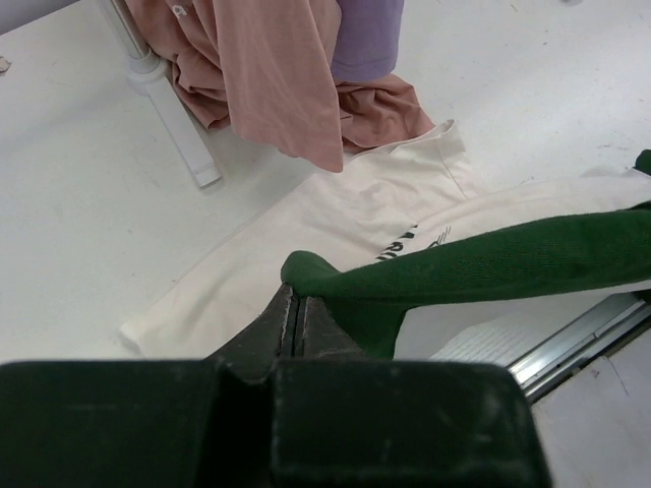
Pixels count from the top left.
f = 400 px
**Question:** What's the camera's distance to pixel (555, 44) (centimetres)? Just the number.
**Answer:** 52.8

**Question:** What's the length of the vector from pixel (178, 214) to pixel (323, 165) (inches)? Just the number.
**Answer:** 8.9

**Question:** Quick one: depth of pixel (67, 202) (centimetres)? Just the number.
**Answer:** 47.3

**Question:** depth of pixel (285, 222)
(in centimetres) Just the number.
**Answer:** 46.0

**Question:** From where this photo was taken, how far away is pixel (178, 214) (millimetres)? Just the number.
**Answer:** 468

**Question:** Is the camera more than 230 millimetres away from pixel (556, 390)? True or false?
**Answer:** true

